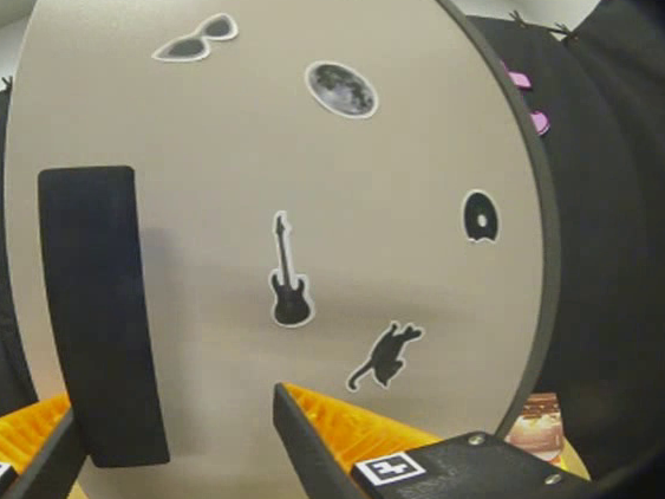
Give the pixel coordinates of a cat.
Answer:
(386, 355)

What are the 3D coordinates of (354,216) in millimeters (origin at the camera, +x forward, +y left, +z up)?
(165, -11, 17)

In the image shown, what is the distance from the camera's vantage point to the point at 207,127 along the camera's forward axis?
0.463 feet

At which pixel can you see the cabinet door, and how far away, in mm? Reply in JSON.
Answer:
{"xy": [278, 261], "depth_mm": 153}

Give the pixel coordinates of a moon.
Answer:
(340, 89)

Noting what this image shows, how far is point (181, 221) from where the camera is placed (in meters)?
0.14

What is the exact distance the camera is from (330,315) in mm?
163

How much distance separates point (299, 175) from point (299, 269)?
46 millimetres

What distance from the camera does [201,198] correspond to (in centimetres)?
14.1

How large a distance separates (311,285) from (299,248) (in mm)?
19

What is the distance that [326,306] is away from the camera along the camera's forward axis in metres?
0.16

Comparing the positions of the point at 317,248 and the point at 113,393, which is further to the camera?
the point at 317,248

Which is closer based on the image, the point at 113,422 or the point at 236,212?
the point at 113,422

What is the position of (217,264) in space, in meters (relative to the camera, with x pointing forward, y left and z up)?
(0.144, 0.048, -0.007)

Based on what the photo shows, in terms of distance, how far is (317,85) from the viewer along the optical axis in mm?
158

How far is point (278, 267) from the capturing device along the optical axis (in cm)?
15.3

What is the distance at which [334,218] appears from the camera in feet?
0.53

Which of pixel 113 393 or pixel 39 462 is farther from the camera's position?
pixel 113 393

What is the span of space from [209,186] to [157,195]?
0.074 ft

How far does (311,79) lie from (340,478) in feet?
0.59
